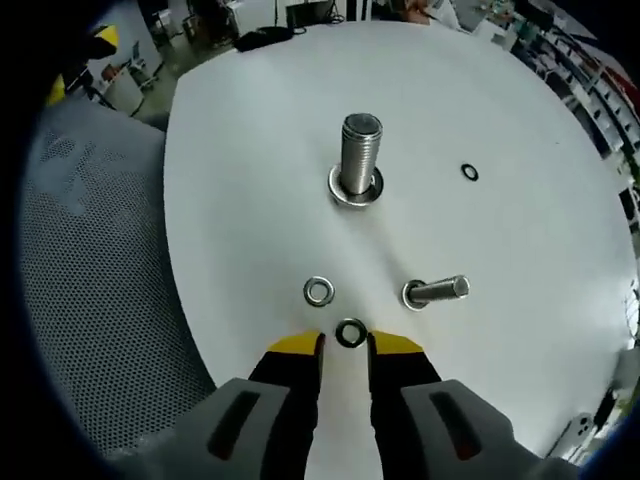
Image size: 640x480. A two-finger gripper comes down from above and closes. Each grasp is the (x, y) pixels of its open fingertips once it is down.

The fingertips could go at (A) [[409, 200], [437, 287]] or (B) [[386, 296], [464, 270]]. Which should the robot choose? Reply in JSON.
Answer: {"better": "B", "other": "finger_hits_object"}

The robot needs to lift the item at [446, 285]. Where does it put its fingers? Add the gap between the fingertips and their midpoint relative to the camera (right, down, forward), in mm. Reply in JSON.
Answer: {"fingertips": [[429, 262], [435, 320]], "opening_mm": 32, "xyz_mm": [53, 27, 102]}

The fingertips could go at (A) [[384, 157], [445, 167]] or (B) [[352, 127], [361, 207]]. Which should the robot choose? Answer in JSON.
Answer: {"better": "B", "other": "finger_hits_object"}

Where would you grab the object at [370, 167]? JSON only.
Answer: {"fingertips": [[323, 159], [393, 170]]}

